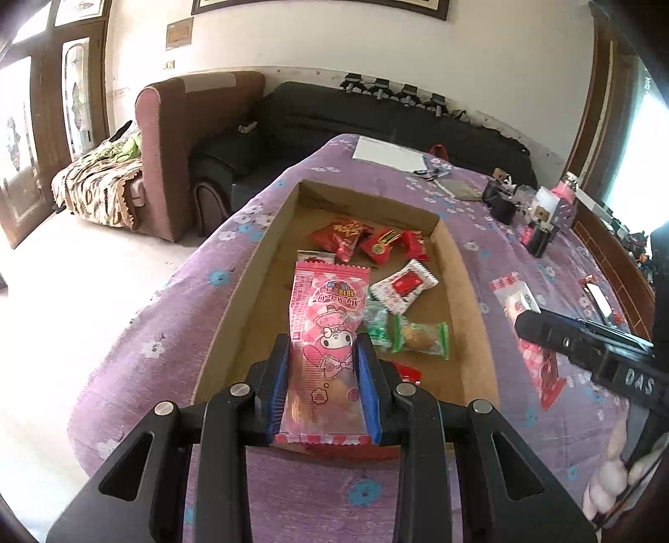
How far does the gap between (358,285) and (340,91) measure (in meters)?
1.644

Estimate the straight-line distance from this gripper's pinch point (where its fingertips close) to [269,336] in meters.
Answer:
0.082

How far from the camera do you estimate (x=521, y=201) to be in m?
0.473

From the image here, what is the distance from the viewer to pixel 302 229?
12.08 inches

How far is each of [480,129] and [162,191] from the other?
1.907m

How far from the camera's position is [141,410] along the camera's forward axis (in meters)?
0.128

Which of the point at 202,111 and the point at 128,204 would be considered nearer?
the point at 202,111

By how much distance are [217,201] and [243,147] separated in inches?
12.86

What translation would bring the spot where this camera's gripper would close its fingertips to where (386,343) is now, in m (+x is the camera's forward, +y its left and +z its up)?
(0.065, -0.051, -0.020)

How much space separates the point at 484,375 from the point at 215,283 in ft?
0.815

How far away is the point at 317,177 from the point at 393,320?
29.0 cm

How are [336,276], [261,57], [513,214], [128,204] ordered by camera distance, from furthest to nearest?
[261,57], [128,204], [513,214], [336,276]

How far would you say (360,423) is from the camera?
9.9 cm

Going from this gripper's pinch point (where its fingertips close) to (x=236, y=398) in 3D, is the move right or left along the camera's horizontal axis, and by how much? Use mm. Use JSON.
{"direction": "left", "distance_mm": 27}

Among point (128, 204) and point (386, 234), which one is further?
point (128, 204)

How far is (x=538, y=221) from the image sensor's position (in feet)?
1.200

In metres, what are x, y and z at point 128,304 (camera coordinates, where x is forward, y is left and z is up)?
(0.992, 0.944, -0.147)

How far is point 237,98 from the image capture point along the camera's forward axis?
1.229m

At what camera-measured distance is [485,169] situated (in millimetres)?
1272

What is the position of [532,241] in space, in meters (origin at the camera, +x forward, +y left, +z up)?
(0.371, -0.402, 0.063)

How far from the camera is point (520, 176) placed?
122.4cm

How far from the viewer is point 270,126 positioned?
1438 millimetres

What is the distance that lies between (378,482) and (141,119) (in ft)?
4.597

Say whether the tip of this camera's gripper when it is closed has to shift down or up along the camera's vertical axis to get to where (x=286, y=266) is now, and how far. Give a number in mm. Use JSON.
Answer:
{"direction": "up", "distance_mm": 43}

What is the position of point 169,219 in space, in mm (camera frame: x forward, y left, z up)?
(1198, 827, 297)

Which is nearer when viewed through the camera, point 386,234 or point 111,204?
point 386,234

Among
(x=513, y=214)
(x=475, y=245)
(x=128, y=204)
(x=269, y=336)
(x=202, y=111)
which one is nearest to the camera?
(x=269, y=336)
